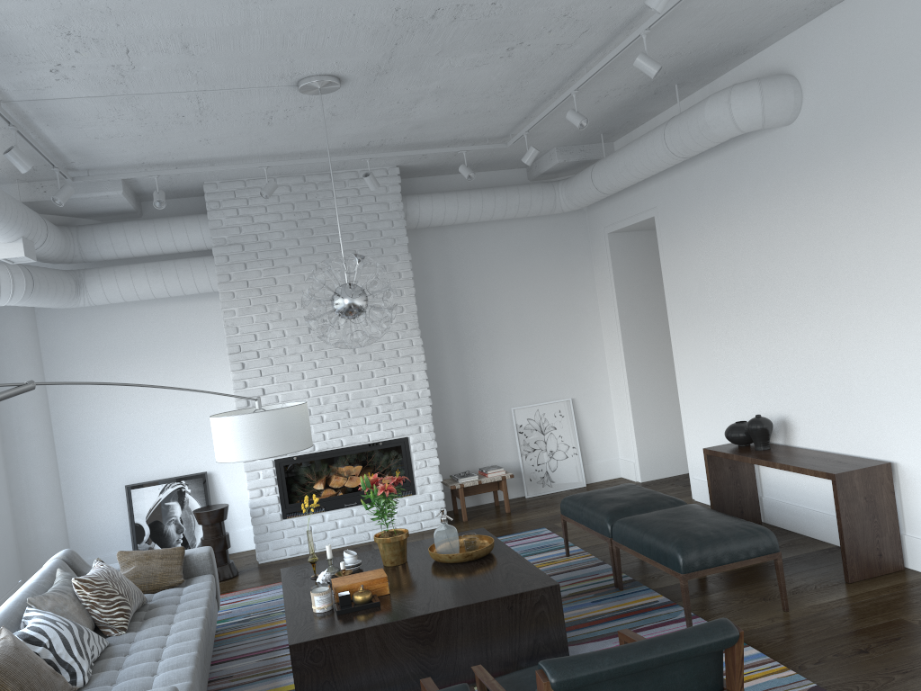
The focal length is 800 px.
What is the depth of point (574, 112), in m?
5.185
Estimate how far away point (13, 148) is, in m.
4.353
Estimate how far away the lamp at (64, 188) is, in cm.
535.6
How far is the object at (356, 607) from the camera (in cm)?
396.4
